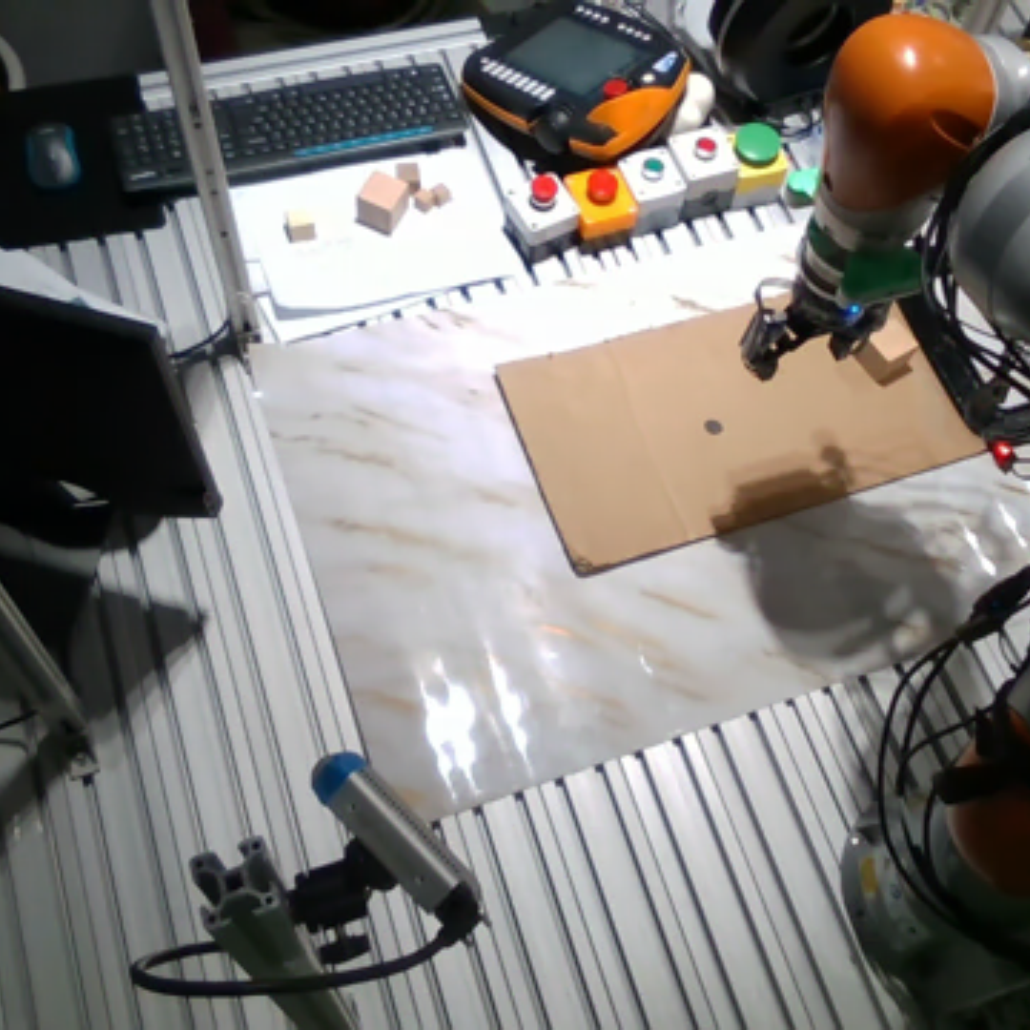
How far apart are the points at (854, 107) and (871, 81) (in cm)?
2.6
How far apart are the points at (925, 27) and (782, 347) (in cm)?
37.3
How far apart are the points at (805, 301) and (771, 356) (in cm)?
8.4
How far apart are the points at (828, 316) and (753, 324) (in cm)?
7.8
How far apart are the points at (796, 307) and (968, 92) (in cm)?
30.7
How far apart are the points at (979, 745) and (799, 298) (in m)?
0.459
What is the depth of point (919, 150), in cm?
97.3
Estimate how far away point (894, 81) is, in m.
0.947
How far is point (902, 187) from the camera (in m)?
1.013
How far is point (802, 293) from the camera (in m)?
1.210
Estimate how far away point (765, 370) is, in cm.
130.8
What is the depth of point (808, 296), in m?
1.203
